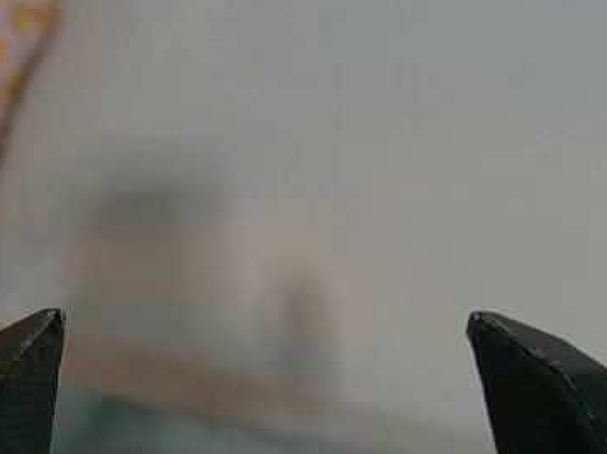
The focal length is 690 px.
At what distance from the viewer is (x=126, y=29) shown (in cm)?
33.0

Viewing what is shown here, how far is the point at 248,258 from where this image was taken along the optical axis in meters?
0.29

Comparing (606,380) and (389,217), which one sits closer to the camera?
(606,380)

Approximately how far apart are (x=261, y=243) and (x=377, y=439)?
9.6 centimetres

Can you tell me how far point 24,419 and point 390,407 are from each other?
217 millimetres

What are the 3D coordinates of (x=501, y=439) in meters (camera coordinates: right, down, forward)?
(0.029, 0.032, 0.106)

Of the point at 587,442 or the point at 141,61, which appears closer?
the point at 587,442

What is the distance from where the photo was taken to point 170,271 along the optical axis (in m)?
0.29

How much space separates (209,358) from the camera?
0.29 meters

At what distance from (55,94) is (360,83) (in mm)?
144

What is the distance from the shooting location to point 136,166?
1.005 feet

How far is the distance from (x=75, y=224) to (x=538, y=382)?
24.8 cm

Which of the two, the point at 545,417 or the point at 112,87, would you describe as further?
the point at 112,87

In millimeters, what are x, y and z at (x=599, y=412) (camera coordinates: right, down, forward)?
(34, 22, 85)

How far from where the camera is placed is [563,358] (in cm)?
9.5

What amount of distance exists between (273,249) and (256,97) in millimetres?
71

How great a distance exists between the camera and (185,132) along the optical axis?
30.9 cm

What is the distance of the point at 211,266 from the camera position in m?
0.29

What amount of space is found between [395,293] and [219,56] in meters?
0.14

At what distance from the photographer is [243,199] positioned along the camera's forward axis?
11.70 inches

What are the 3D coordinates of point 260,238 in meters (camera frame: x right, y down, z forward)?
(-0.019, 0.005, 0.292)
